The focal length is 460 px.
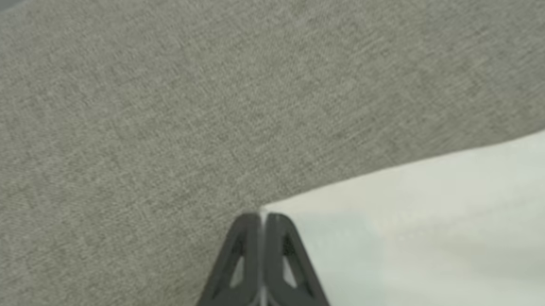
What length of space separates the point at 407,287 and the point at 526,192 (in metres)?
0.047

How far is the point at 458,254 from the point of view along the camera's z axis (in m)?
0.130

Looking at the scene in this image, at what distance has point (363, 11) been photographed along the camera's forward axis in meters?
0.163

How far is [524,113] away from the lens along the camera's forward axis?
148mm

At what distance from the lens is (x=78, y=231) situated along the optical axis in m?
0.127

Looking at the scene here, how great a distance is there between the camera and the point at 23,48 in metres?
0.157

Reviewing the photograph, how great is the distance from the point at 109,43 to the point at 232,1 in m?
0.045

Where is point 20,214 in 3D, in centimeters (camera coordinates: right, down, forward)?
(-7.4, 1.8, 12.9)

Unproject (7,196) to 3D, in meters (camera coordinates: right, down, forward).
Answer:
(-0.079, 0.013, 0.132)

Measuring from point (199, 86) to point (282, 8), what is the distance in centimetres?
4.1

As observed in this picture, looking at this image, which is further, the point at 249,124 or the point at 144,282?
the point at 249,124

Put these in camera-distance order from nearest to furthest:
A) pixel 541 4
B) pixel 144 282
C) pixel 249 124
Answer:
pixel 144 282
pixel 249 124
pixel 541 4

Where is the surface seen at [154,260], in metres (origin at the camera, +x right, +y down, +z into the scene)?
(-0.033, 0.030, 0.124)

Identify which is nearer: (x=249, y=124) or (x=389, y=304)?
(x=389, y=304)

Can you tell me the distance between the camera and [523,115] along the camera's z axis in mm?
148

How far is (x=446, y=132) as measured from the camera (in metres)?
0.145

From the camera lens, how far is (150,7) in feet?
0.541

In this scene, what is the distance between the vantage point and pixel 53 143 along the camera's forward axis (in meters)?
0.140

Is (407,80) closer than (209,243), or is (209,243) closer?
(209,243)

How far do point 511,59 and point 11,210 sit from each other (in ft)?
0.535

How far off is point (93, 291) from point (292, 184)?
0.064m

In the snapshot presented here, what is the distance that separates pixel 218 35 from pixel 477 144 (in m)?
0.089

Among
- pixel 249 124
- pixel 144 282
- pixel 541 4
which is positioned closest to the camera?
pixel 144 282
